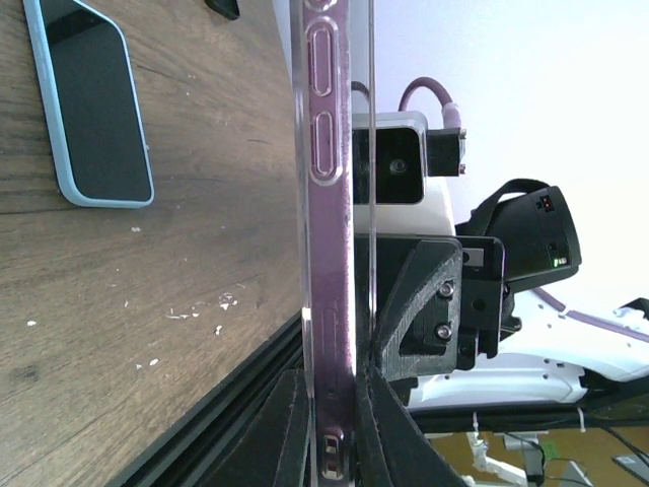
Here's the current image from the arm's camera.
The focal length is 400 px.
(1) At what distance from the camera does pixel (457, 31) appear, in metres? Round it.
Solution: 0.70 metres.
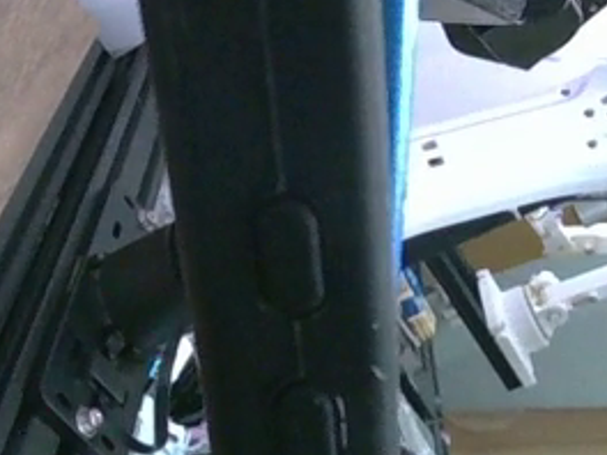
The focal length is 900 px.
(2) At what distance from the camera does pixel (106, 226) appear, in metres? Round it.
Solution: 0.57 metres.
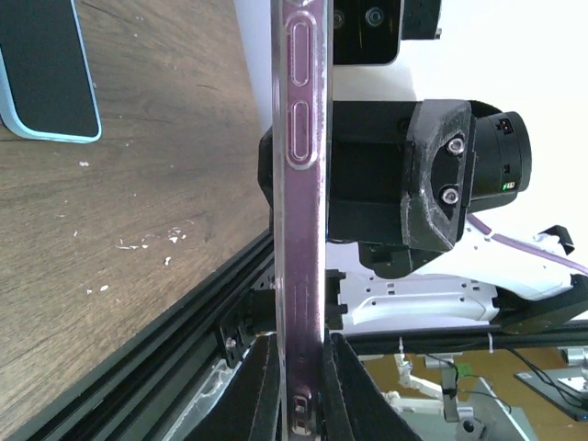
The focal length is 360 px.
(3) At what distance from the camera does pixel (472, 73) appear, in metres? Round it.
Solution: 0.67 metres.
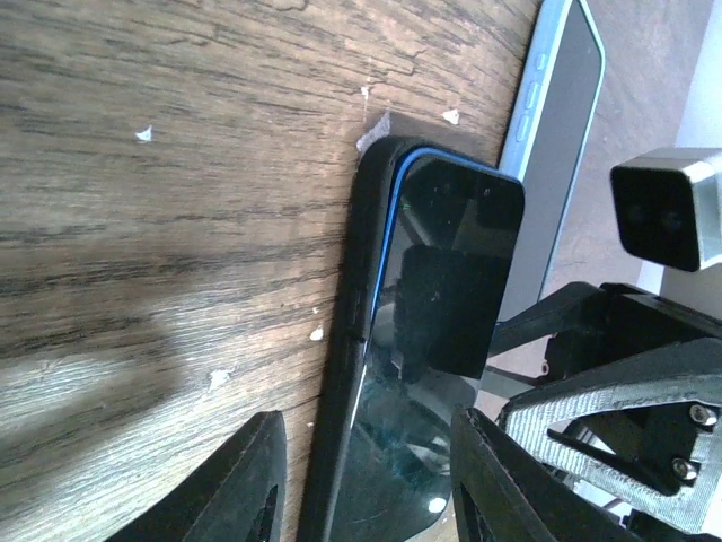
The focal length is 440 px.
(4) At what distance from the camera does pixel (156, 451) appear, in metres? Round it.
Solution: 0.10 metres.
